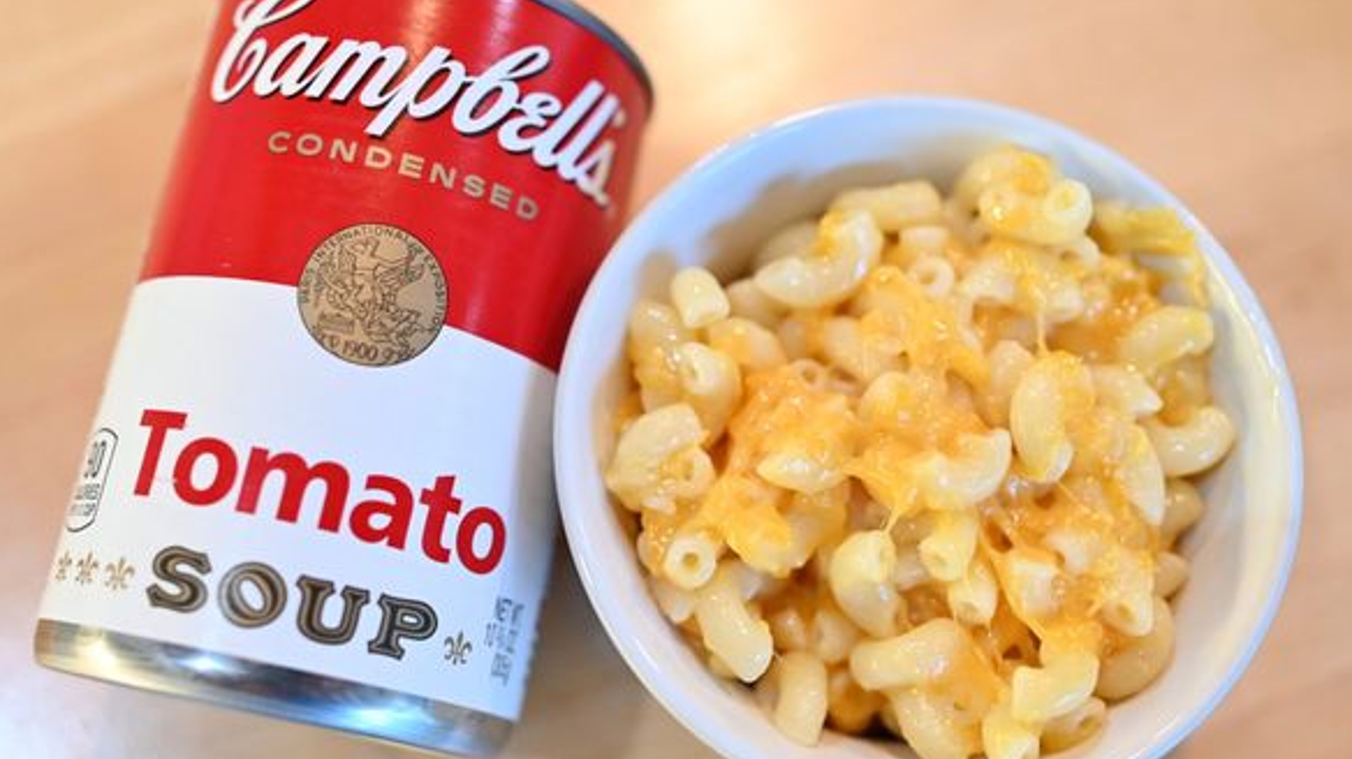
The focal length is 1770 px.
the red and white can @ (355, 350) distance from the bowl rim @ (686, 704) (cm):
6.6
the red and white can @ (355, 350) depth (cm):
24.3
